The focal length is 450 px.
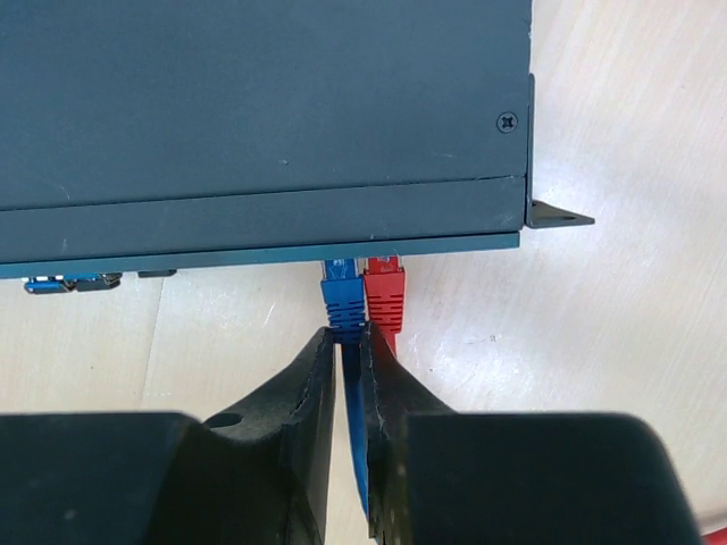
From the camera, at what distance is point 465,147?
132 millimetres

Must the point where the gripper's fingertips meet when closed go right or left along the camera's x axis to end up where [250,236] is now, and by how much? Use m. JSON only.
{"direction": "left", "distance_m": 0.031}

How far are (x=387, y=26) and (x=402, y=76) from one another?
0.045 ft

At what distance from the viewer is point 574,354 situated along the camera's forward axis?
197 mm

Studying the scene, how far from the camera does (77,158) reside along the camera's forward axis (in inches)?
5.22

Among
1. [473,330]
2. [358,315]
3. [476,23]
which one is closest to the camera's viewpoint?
[476,23]

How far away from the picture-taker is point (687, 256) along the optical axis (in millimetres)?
186

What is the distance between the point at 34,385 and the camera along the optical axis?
0.20 meters

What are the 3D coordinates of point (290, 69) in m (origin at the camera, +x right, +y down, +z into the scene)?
(-0.021, -0.058, 0.126)

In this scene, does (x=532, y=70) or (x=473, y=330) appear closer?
(x=532, y=70)

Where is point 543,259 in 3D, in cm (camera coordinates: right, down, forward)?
(7.4, -0.7, 18.6)

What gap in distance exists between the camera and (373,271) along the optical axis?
0.15 meters

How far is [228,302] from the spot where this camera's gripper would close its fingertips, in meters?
0.07

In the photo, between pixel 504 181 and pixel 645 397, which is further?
pixel 645 397

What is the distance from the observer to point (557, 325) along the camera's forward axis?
194mm

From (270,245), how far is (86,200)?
0.189 ft

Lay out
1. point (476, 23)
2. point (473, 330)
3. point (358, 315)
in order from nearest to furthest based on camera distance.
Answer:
1. point (476, 23)
2. point (358, 315)
3. point (473, 330)

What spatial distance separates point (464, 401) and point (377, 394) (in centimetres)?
12.8

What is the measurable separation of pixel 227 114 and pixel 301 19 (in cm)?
3.3

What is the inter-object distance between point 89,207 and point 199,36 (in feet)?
0.20

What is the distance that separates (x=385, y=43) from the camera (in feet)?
0.41

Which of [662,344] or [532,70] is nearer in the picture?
[532,70]

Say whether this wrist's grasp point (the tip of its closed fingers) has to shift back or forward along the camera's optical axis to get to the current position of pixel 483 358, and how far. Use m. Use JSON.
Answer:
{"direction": "forward", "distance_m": 0.048}

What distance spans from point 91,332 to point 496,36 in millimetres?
192

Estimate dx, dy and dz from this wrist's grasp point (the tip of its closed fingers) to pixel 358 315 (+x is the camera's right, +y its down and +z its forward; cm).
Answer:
(0.3, -0.6, 0.3)

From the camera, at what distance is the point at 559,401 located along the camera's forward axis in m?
0.20

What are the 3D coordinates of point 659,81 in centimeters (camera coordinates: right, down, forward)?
(11.2, -7.4, 16.9)
